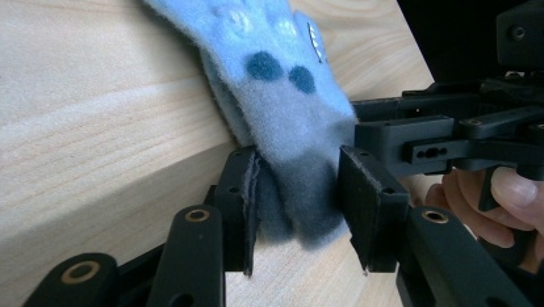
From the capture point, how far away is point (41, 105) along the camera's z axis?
74 mm

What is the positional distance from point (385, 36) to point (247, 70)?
0.750ft

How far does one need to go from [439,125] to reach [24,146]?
0.14 m

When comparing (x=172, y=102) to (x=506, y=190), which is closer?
(x=172, y=102)

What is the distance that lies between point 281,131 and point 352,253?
3.16 inches

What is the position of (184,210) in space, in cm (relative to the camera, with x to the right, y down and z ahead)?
(-2.1, 1.4, 6.7)

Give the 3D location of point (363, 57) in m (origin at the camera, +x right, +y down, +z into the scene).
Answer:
(0.073, -0.077, 0.225)

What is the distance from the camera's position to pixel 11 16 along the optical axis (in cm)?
7.5

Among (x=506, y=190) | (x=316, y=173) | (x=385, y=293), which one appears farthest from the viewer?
(x=385, y=293)

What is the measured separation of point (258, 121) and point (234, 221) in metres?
0.04

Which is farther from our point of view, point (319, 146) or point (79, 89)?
point (319, 146)

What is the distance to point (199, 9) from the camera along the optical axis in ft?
0.33

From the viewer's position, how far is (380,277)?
0.502 feet

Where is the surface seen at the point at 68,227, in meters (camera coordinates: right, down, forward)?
(-0.051, 0.019, 0.071)

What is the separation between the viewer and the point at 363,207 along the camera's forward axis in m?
0.08

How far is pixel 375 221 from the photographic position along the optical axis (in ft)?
0.23

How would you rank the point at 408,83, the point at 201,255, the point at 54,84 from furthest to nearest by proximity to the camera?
the point at 408,83
the point at 54,84
the point at 201,255

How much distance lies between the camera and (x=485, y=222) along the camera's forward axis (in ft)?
0.49

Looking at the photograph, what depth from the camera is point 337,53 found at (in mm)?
196

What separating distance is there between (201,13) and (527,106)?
0.14m

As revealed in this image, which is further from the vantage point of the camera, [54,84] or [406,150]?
[406,150]

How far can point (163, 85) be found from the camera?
0.10 metres
